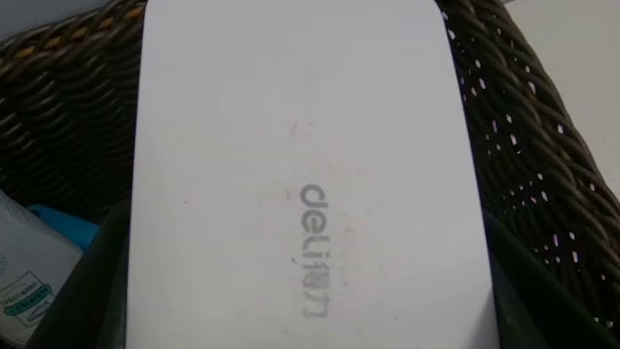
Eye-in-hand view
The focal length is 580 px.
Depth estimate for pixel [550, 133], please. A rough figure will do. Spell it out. two hundred nine millimetres
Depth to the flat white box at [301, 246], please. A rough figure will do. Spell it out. one hundred one millimetres
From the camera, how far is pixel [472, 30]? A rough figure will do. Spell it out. two hundred twenty-two millimetres
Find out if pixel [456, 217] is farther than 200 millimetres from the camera no
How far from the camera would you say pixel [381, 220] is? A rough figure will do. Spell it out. one hundred five millimetres
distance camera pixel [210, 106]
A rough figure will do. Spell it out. one hundred eleven millimetres
